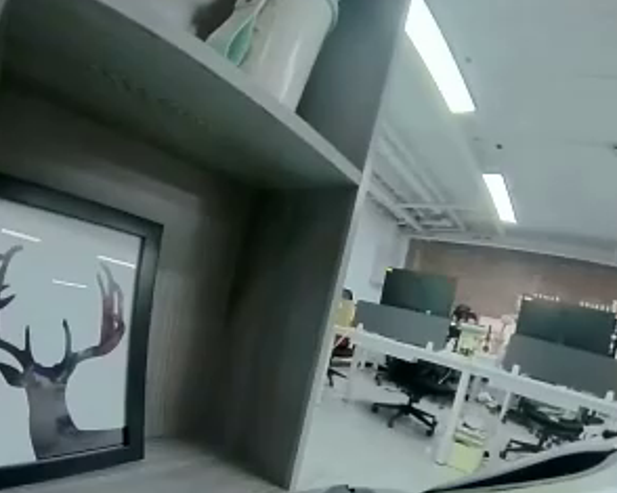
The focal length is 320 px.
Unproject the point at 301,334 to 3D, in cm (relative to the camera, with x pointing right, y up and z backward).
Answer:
(-0.7, -7.2, -25.4)

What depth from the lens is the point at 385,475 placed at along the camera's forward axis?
4.743 feet

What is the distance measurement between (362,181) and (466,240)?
4936 millimetres

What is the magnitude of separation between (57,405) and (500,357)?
218.4cm

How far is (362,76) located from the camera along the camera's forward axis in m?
0.299

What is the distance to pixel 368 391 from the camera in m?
3.347

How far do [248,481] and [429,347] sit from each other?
210.6cm

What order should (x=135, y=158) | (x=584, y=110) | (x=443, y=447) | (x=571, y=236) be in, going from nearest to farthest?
(x=135, y=158)
(x=443, y=447)
(x=584, y=110)
(x=571, y=236)

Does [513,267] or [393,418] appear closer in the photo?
[393,418]

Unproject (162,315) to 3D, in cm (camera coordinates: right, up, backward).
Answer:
(-13.3, -5.8, -27.3)

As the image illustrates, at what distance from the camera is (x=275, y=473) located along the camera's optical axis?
22.7cm

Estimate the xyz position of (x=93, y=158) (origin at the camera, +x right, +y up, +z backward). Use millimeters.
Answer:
(-164, 75, -230)

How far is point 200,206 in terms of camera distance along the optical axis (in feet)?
0.999

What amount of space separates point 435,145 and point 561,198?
1675 millimetres

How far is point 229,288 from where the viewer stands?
12.78 inches

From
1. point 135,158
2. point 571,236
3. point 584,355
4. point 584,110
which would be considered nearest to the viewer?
point 135,158

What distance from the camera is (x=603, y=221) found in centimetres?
314.6

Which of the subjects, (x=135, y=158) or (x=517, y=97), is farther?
(x=517, y=97)

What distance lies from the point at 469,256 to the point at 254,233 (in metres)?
4.833

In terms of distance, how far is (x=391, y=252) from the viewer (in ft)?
16.436

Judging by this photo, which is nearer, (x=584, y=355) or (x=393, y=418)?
(x=584, y=355)

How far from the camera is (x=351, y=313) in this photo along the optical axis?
253.2 centimetres

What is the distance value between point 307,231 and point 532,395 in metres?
2.024
